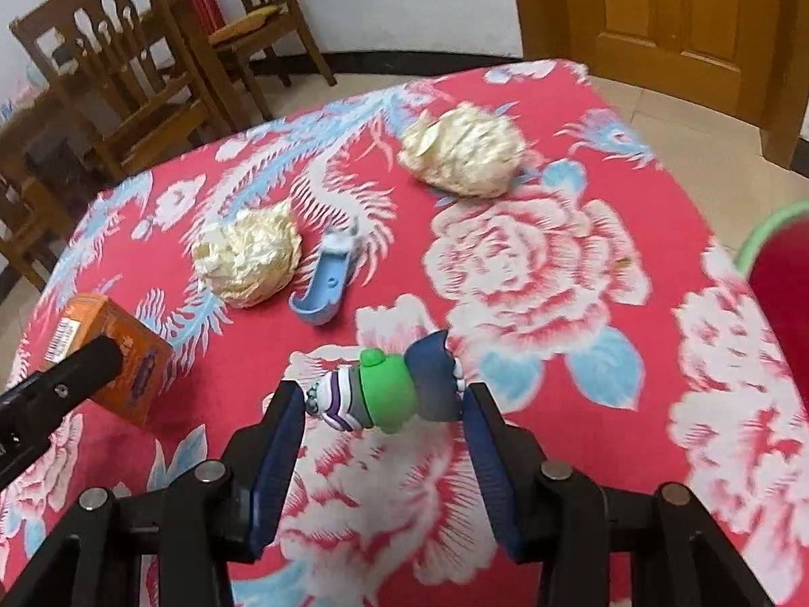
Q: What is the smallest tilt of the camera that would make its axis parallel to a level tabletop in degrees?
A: 52
